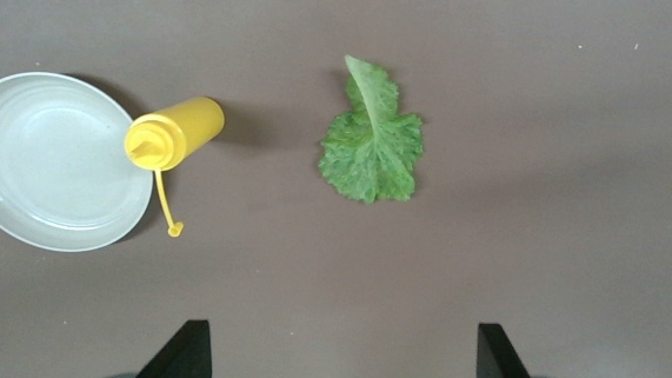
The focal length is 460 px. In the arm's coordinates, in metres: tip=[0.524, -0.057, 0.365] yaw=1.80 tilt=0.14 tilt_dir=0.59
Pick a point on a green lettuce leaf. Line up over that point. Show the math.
Green lettuce leaf: at (371, 145)
Spot straight below the gripper: (349, 147)
Gap right in the picture ≈ 0.023 m
Gap up in the picture ≈ 0.002 m
Picture right, in the arm's axes = (cos(yaw), sin(yaw)) = (cos(1.80), sin(1.80)) = (-0.227, 0.974)
Picture up, in the arm's axes = (-sin(yaw), cos(yaw)) = (-0.974, -0.227)
Move = gap right * picture right + gap up * picture up = 0.023 * (-0.227, 0.974) + 0.002 * (-0.974, -0.227) = (-0.007, 0.022) m
New position = tip + move = (0.524, -0.057) + (-0.007, 0.022) = (0.517, -0.035) m
Length of the move = sqrt((-0.007)^2 + 0.022^2) = 0.023 m
Lined up to begin with (within 0.02 m)? 0.023 >= 0.02, so no
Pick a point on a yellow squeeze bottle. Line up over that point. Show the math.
Yellow squeeze bottle: at (161, 137)
Spot straight below the gripper: (349, 147)
Gap right in the picture ≈ -0.145 m
Gap up in the picture ≈ 0.037 m
Picture right, in the arm's axes = (cos(yaw), sin(yaw)) = (cos(1.80), sin(1.80)) = (-0.227, 0.974)
Picture up, in the arm's axes = (-sin(yaw), cos(yaw)) = (-0.974, -0.227)
Move = gap right * picture right + gap up * picture up = -0.145 * (-0.227, 0.974) + 0.037 * (-0.974, -0.227) = (-0.003, -0.150) m
New position = tip + move = (0.524, -0.057) + (-0.003, -0.150) = (0.521, -0.207) m
Length of the move = sqrt((-0.003)^2 + (-0.150)^2) = 0.150 m
Lined up to begin with (within 0.02 m)? 0.150 >= 0.02, so no
